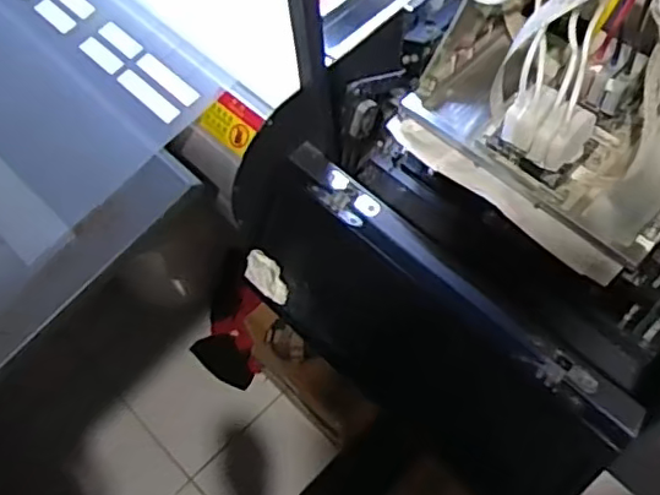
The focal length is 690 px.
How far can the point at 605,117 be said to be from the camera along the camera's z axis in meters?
0.550

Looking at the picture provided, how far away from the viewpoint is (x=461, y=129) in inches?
22.74

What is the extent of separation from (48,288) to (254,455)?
40.58 inches

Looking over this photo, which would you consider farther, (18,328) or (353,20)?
(353,20)

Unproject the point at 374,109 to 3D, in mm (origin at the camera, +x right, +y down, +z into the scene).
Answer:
(45, -140, 707)

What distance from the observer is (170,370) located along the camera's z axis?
1.557 metres

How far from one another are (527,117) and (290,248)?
29.9cm

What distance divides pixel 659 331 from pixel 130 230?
0.464m

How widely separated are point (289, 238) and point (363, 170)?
132 millimetres

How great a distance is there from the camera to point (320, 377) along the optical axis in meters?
1.291

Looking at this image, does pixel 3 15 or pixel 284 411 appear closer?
pixel 3 15

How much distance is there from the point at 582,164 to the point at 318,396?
2.807ft

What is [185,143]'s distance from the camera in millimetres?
648

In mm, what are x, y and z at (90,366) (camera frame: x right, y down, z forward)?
(-534, 266, 1545)

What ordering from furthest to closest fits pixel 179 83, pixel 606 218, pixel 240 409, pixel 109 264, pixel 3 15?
pixel 240 409
pixel 3 15
pixel 179 83
pixel 109 264
pixel 606 218

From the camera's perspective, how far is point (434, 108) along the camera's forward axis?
0.612 metres

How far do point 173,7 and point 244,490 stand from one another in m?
1.053

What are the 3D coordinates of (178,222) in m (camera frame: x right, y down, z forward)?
(-0.328, -0.054, 1.504)

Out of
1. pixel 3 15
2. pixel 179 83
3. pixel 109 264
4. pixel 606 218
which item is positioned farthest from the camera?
pixel 3 15

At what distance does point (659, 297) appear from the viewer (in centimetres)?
60.8

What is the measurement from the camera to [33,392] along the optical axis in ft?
4.760

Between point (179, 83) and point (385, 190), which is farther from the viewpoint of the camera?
point (385, 190)

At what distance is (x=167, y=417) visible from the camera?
4.938ft
